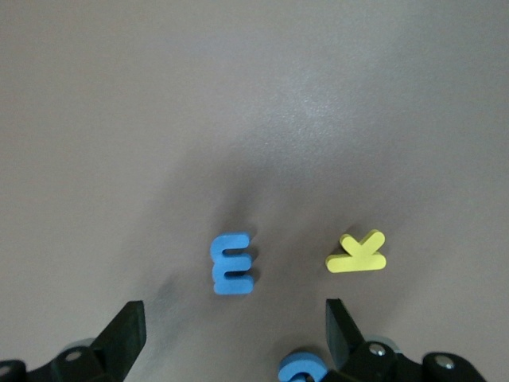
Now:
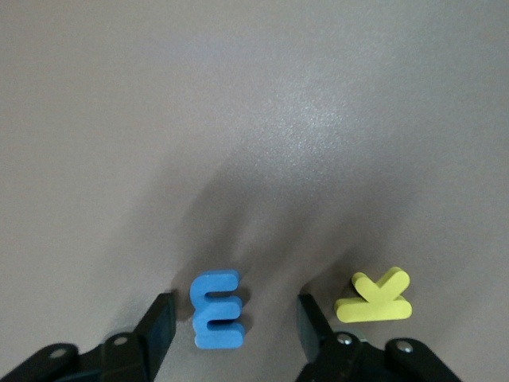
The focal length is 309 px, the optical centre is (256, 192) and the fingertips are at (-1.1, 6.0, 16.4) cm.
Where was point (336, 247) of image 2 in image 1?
[327, 214]
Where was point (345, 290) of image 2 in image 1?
[334, 248]
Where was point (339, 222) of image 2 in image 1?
[330, 194]
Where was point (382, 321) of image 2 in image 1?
[363, 271]
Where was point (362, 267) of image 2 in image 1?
[348, 229]
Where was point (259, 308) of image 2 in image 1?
[266, 262]
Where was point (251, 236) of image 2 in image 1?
[260, 205]
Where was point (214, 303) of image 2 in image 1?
[230, 258]
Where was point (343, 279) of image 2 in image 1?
[332, 239]
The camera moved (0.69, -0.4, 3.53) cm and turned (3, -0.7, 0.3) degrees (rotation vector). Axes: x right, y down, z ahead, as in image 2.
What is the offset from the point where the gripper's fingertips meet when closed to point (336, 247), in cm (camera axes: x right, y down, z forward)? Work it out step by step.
In image 1: (327, 214)
Lens distortion: small
With the camera's turn undone = (327, 214) rotated by (-3, 0.7, -0.3) degrees = (332, 230)
Parallax in y = 230 - 247 = -17 px
Pixels from centre = 230 - 192 = 38 px
Depth = (focal length * move down - pixels from centre * move ahead) / parallax = (309 * (-0.4) - 38 * 3.53) / (-17) = (-123.6 - 134.14) / (-17) = -257.74 / (-17) = 15.2 cm
Right of the camera = (x - centre x) * depth / focal length = (336 - 256) * 15.2 / 309 = 3.9 cm
Down from the camera = (y - centre y) * depth / focal length = (247 - 192) * 15.2 / 309 = 2.7 cm
From the fingertips = (right, down, depth) - fingertips = (3.9, 2.7, 15.2) - (-1.1, 6.0, 16.4) = (5.0, -3.3, -1.2) cm
Between the fingers? no
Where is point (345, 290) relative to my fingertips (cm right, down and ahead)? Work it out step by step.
In image 1: (334, 248)
Lens distortion: small
With the camera's turn undone = (334, 248) rotated by (-3, 0.7, -0.3) degrees = (339, 265)
Parallax in y = 265 - 290 = -25 px
Pixels from centre = 265 - 192 = 73 px
Depth = (focal length * move down - pixels from centre * move ahead) / parallax = (309 * (-0.4) - 73 * 3.53) / (-25) = (-123.6 - 257.69) / (-25) = -381.29 / (-25) = 15.3 cm
Right of the camera = (x - centre x) * depth / focal length = (345 - 256) * 15.3 / 309 = 4.4 cm
Down from the camera = (y - centre y) * depth / focal length = (290 - 192) * 15.3 / 309 = 4.9 cm
From the fingertips = (right, down, depth) - fingertips = (4.4, 4.9, 15.3) - (-1.1, 6.0, 16.4) = (5.5, -1.1, -1.1) cm
Between the fingers? no
